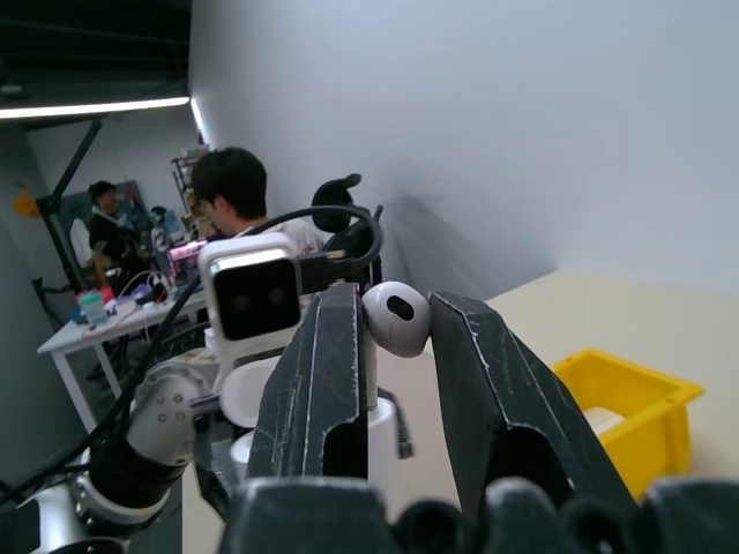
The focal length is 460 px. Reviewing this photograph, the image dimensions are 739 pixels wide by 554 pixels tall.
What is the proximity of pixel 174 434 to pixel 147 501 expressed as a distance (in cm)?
6.1

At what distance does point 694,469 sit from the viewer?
361 millimetres

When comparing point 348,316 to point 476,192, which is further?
point 476,192

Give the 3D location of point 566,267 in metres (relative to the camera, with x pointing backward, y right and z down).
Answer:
(-0.886, 0.394, -0.018)

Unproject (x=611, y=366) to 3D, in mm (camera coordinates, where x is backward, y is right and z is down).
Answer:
(-432, 236, 86)

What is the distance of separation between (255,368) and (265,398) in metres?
0.158

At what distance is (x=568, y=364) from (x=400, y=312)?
0.399 m

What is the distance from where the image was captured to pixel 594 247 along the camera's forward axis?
2.673 feet

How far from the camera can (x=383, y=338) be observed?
0.094 m

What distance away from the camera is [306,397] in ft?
0.206

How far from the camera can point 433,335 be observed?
96 mm

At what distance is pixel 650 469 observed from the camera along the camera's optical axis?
0.352 meters

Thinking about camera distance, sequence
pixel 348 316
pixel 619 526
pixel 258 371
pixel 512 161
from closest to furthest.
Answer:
pixel 619 526 → pixel 348 316 → pixel 258 371 → pixel 512 161

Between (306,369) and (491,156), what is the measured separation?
1.000m

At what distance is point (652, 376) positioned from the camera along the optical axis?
15.65 inches

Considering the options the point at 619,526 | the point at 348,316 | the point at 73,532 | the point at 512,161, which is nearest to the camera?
the point at 619,526

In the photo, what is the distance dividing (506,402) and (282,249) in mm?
177

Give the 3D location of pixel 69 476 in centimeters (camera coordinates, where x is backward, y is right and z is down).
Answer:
(-30.2, -19.8, 13.4)

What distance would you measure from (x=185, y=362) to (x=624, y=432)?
0.314 m

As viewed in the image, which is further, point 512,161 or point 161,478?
point 512,161

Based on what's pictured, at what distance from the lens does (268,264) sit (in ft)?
0.718

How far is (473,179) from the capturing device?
106.4 cm

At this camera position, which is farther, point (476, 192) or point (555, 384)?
point (476, 192)
